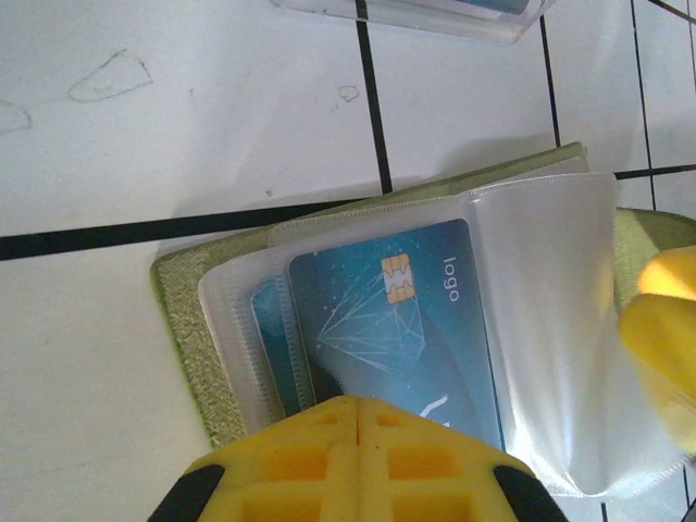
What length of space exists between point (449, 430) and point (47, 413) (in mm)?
70

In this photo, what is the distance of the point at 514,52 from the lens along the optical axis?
162 millimetres

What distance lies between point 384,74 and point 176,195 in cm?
6.9

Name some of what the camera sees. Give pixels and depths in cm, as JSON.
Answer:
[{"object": "blue credit card", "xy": [397, 325], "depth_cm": 10.3}]

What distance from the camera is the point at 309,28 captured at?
0.11m

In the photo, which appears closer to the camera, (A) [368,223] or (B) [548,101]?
(A) [368,223]

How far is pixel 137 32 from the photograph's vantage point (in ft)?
0.27

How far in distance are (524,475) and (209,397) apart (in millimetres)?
59

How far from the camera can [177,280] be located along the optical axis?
0.08 metres

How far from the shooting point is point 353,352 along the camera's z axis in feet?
0.32

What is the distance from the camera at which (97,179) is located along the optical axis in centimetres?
7.8

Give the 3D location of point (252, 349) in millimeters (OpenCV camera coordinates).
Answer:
(-19, 18, 88)

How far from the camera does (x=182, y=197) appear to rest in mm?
87

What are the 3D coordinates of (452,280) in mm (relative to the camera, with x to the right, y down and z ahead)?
(28, 4, 112)

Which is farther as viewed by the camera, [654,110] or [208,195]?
[654,110]

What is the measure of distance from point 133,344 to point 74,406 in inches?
0.54

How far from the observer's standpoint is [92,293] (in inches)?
3.04

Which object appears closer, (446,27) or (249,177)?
(249,177)
